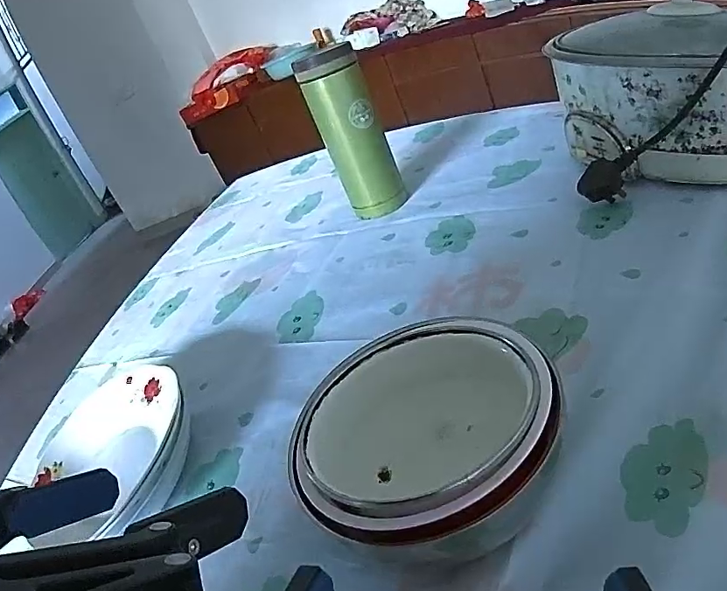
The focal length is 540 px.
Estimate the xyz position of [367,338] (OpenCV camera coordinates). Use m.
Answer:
(0.003, 0.032, 0.400)

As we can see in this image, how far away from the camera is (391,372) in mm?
274

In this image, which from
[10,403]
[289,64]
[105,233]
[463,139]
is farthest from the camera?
[105,233]

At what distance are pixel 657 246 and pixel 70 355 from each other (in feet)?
11.763

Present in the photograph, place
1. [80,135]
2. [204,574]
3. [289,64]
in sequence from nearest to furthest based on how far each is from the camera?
[204,574] → [289,64] → [80,135]

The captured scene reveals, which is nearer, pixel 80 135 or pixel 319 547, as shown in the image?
pixel 319 547

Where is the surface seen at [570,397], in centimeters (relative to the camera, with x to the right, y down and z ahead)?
(11.4, 5.4, 27.8)

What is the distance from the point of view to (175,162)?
3.656m

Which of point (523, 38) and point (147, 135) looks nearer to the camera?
point (523, 38)

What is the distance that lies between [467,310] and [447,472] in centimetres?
14.6

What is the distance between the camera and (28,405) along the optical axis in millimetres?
2971

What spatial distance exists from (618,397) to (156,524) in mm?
236

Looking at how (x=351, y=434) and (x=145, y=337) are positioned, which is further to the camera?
(x=145, y=337)

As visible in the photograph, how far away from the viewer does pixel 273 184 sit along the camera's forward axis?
83.4 cm

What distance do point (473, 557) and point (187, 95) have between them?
360.0cm

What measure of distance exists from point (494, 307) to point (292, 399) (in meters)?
0.157

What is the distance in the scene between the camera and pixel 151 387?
0.419m

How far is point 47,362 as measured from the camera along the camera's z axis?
10.963 feet

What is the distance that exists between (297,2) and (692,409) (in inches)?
118.41

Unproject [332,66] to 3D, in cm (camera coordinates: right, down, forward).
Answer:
(-3.8, -22.4, 48.9)

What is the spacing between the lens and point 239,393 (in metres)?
0.416

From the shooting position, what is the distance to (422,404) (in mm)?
278

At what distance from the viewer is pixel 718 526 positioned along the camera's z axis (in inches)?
7.18
